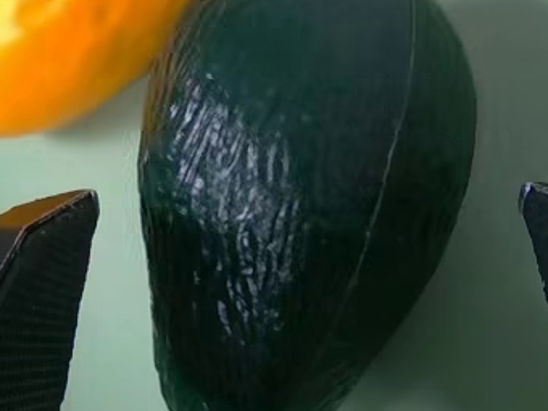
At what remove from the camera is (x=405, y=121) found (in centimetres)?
8.6

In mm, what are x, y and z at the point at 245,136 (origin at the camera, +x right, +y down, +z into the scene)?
(-4, -10, 86)

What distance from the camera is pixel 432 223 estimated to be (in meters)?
0.093

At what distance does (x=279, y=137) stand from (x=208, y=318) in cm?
2.6

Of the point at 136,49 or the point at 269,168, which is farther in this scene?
the point at 136,49

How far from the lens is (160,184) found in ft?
0.303

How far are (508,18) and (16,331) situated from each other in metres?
0.106

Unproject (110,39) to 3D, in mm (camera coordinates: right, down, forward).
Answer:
(-34, -35, 130)

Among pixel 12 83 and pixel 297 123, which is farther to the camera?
pixel 12 83

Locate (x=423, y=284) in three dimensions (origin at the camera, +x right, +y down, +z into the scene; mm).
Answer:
(22, 12, 98)

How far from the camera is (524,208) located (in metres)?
0.099

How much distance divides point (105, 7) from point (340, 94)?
0.064 m

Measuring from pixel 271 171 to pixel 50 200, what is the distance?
0.109 ft

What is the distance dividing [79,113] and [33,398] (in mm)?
81

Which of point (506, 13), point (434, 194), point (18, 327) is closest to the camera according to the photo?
point (18, 327)

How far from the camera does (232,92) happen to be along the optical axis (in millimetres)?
88

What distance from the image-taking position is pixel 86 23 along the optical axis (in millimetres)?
125

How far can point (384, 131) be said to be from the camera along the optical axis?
3.32 inches

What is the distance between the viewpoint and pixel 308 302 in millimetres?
84

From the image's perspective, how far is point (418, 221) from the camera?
0.294 feet

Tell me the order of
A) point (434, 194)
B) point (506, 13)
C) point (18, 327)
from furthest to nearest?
point (506, 13)
point (434, 194)
point (18, 327)

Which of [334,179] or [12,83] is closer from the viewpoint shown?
[334,179]
